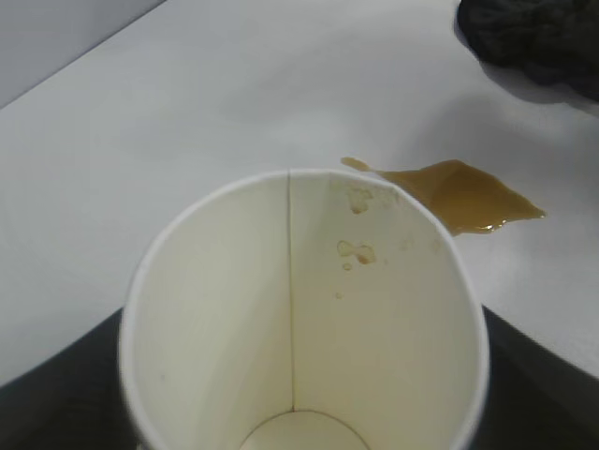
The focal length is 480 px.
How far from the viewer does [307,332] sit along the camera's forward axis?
14.4 cm

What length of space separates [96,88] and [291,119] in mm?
127

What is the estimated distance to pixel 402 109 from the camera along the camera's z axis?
11.42 inches

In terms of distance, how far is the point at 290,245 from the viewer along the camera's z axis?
0.400 feet

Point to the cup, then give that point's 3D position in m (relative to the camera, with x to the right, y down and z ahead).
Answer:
(299, 329), at (-0.002, 0.035, 0.144)

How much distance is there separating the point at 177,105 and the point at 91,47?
0.084 m

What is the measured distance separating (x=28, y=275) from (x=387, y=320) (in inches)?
7.62

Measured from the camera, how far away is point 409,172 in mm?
264

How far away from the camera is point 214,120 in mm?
291

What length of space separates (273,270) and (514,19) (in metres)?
0.261

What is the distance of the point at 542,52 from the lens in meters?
0.284

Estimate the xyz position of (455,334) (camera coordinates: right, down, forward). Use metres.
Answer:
(0.032, 0.026, 0.103)

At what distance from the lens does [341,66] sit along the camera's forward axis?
0.312m

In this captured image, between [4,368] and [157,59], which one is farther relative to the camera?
[157,59]

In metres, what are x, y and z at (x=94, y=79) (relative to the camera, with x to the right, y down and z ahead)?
(-0.136, -0.086, 0.312)

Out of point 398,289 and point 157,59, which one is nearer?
point 398,289

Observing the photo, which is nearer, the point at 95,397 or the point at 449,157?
the point at 95,397

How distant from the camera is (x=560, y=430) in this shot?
0.070 m
